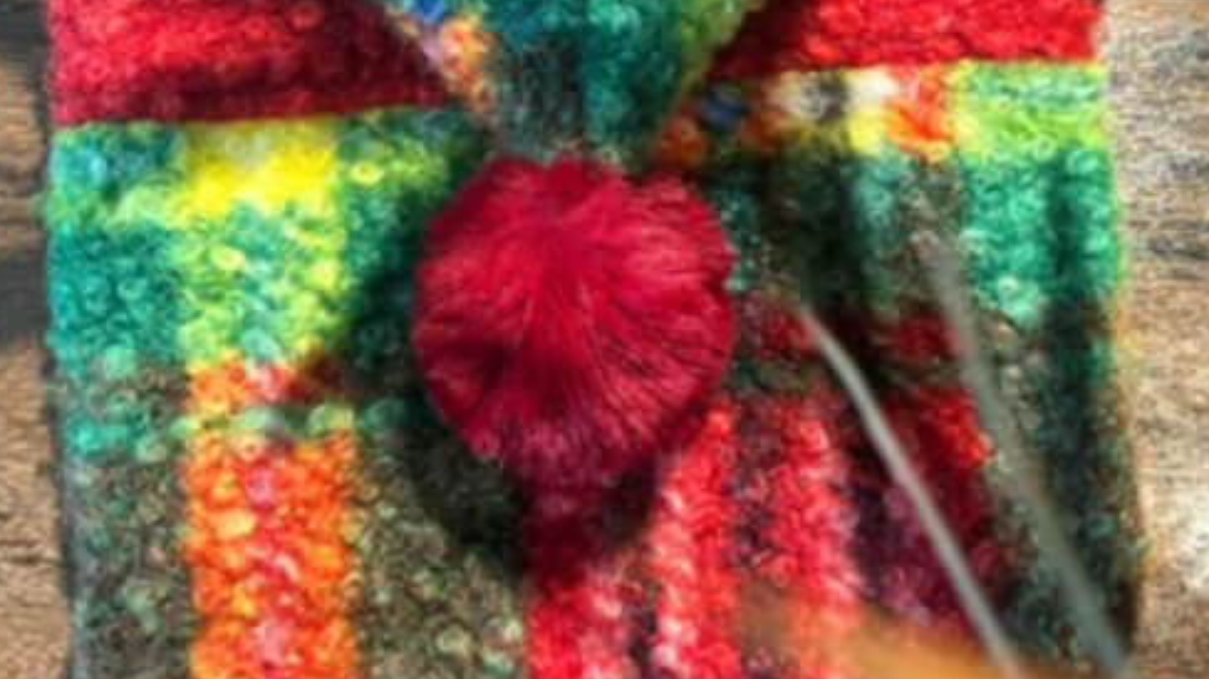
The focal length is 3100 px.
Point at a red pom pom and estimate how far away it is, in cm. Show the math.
Location: (571, 315)
Endpoints: (486, 459), (652, 177)
Size in pixels = sqrt((652 - 486)**2 + (459 - 177)**2) = 327 px
Physical size ~ 7.7 cm
Distance from the camera = focal length * physical size / size in pixels = 3100 * 7.7 / 327 = 73.0 cm
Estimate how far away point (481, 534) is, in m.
0.77
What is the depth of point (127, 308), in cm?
76.7
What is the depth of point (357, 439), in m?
0.77
